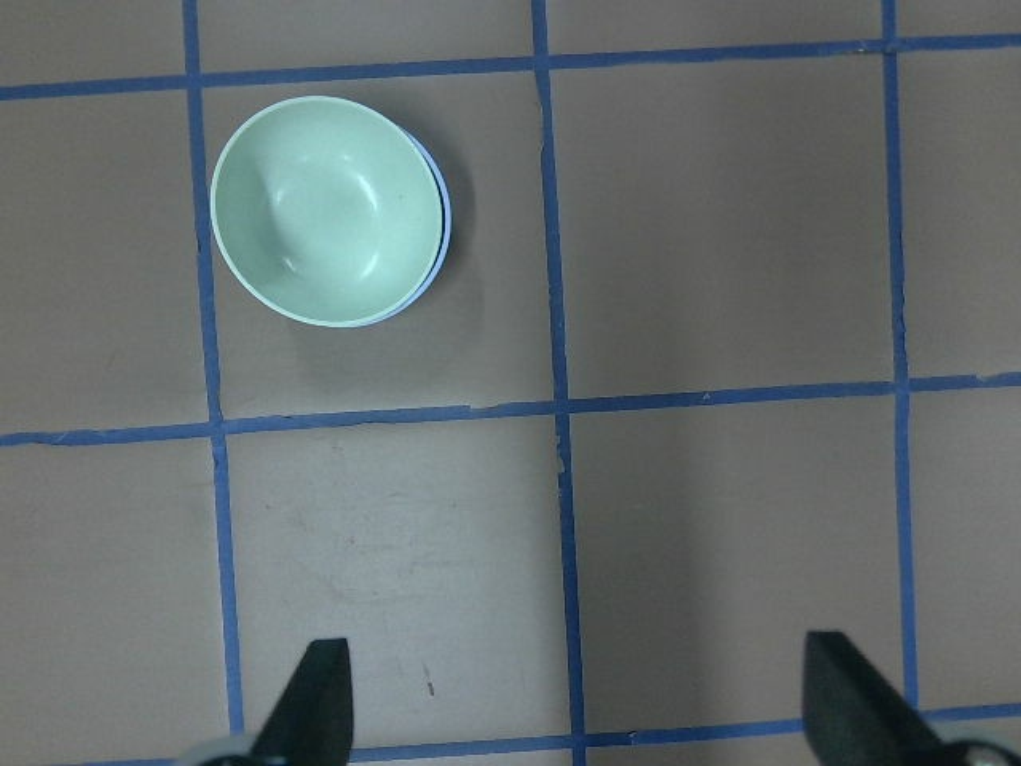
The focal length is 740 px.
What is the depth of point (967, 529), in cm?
53.0
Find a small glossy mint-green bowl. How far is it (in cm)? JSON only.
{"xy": [327, 211], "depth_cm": 49.9}
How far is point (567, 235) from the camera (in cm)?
51.9
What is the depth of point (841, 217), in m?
0.521
